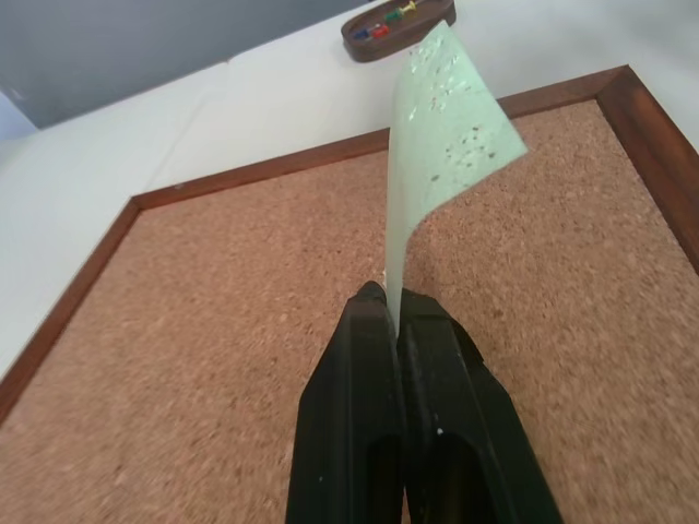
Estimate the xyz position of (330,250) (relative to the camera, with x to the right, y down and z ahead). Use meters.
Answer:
(-0.009, -0.006, 0.183)

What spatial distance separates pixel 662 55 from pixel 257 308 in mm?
235

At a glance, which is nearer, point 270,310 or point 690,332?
point 690,332

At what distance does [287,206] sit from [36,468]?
14.8cm

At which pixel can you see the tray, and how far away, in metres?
(360, 37), 0.350 metres

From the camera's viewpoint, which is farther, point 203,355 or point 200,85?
point 200,85

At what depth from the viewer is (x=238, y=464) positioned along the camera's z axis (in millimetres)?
129

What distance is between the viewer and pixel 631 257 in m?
0.131

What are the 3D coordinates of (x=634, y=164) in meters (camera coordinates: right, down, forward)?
(0.104, -0.037, 0.155)

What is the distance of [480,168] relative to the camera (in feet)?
0.225

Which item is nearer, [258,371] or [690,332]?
[690,332]

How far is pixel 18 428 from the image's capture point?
174 millimetres

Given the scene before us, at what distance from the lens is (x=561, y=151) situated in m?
0.174

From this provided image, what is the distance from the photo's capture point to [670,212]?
0.135m

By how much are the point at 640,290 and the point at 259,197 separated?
0.180 meters

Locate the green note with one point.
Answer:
(443, 143)

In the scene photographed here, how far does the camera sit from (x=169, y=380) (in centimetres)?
16.3

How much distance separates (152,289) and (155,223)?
6.4 cm

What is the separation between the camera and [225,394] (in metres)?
0.149
